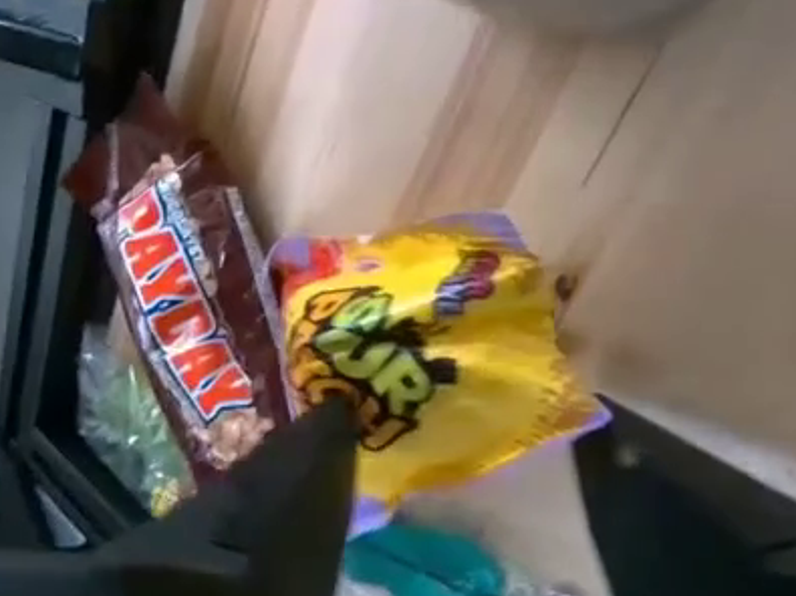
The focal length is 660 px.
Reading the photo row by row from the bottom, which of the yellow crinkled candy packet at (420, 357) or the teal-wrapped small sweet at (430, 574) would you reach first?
The teal-wrapped small sweet
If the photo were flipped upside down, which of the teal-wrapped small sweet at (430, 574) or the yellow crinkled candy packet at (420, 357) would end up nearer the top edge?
The teal-wrapped small sweet
